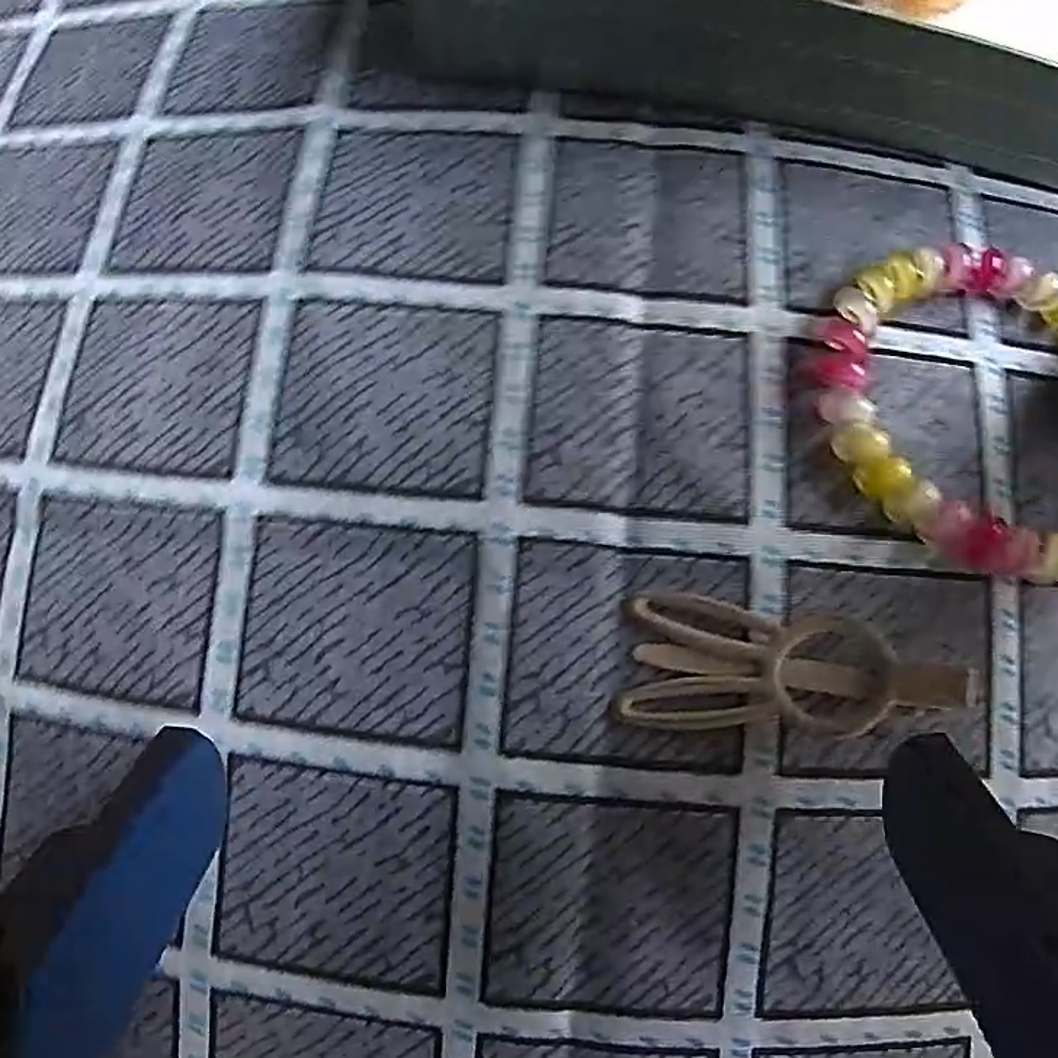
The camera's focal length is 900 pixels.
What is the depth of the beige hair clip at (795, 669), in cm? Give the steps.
Physical size ~ 1.8 cm
Edges: (788, 729), (802, 615)
Size in pixels = sqrt((802 - 788)**2 + (729 - 615)**2) = 115 px
Depth = focal length * physical size / size in pixels = 900 * 1.8 / 115 = 14.1 cm
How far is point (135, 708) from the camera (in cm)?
13.5
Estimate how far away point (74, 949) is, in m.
0.069
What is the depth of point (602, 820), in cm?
13.1
